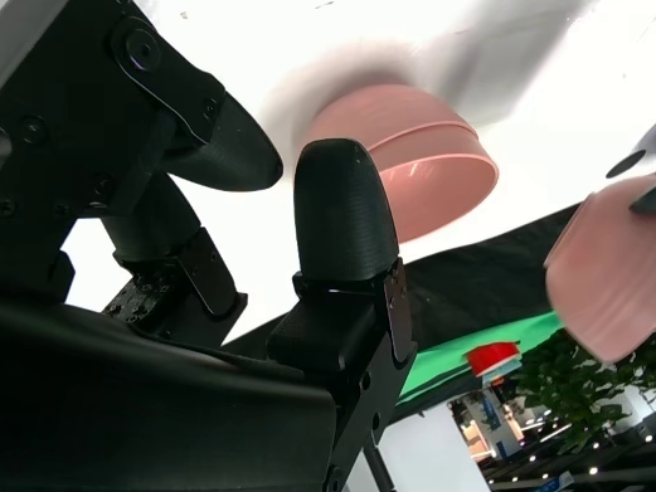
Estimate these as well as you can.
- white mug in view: No.
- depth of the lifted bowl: 25.8 cm.
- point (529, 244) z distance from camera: 94.1 cm.
